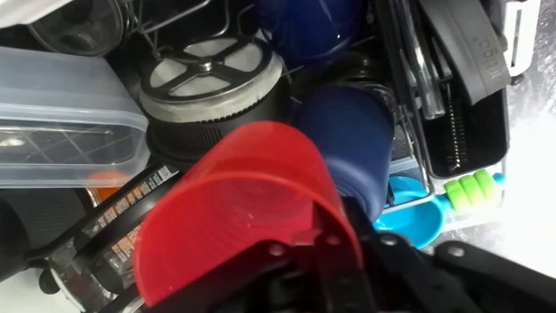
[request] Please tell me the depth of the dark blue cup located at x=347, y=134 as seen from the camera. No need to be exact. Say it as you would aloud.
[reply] Thirty-one centimetres
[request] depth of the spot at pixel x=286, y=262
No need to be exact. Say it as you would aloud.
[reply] Twelve centimetres
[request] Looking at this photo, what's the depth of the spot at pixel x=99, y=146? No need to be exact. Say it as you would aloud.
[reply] Forty-two centimetres
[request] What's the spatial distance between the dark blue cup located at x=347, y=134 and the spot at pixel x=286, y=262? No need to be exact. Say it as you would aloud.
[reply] Twenty-one centimetres
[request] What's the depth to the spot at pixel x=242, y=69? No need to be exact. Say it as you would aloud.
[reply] Twenty-six centimetres
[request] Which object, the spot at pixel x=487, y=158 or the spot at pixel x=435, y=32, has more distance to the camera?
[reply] The spot at pixel x=487, y=158
